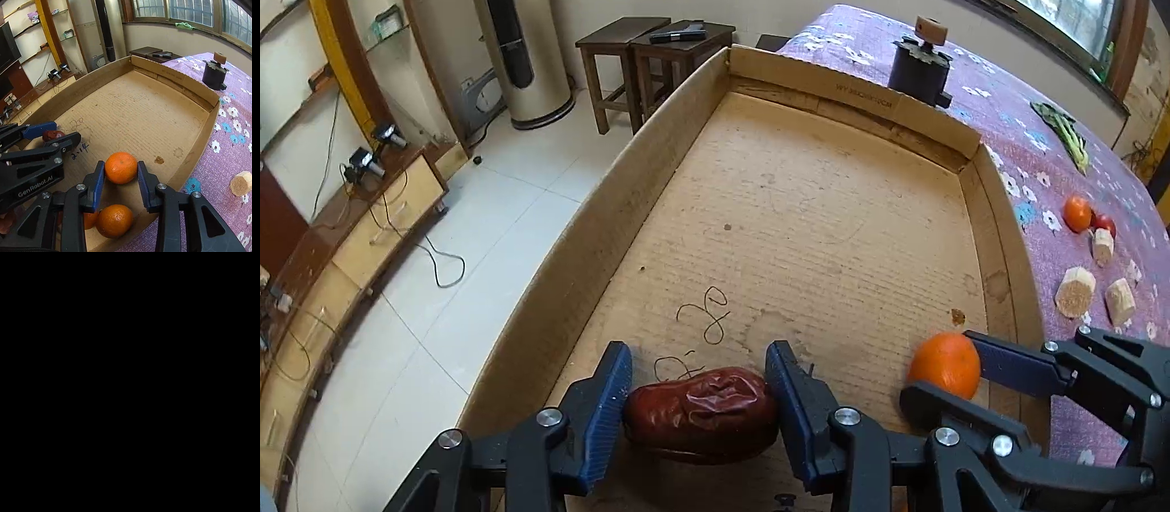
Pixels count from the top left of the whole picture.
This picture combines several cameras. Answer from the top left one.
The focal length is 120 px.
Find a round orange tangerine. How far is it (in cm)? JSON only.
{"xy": [121, 168], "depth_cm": 10.3}
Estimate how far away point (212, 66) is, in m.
0.180
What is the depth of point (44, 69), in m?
1.358
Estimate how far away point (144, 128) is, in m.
0.158
